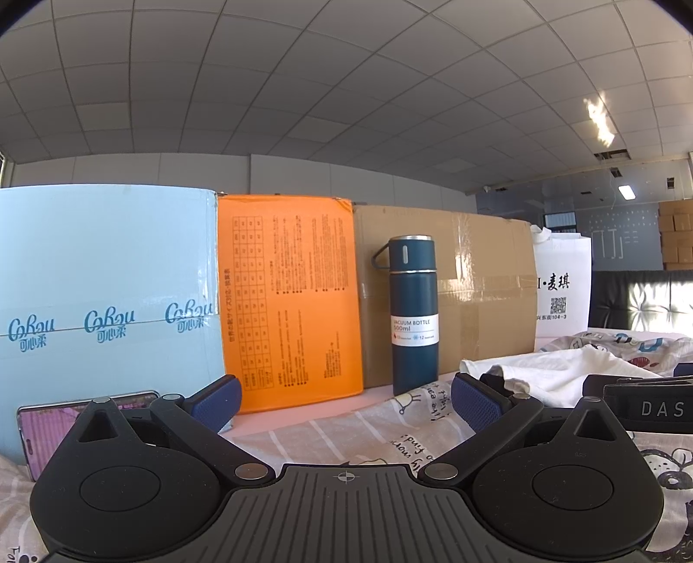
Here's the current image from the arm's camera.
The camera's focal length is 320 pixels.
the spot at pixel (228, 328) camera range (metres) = 0.39
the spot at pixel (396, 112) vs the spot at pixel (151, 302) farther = spot at pixel (396, 112)
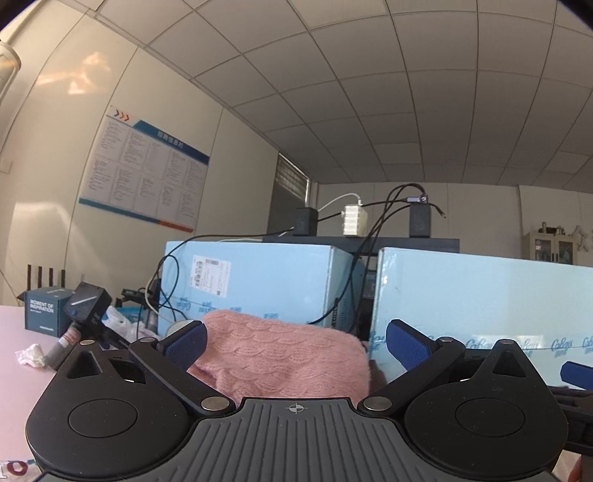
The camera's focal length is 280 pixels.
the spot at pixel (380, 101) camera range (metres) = 2.34
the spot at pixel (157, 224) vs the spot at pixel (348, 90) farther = spot at pixel (348, 90)
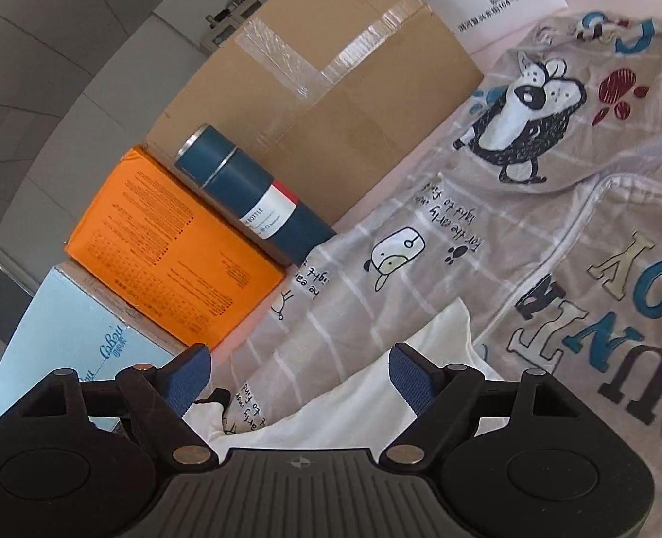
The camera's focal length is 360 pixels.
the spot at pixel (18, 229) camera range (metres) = 3.07
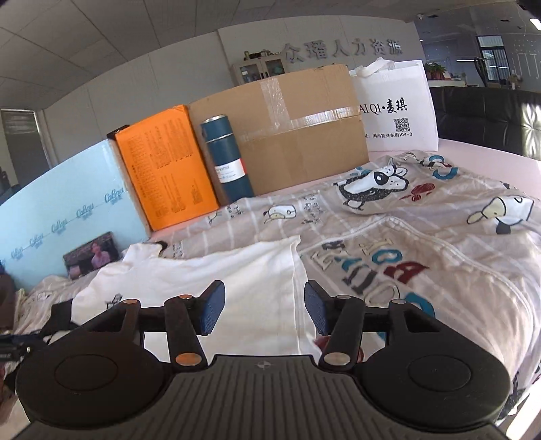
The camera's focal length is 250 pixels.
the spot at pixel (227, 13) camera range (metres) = 2.67
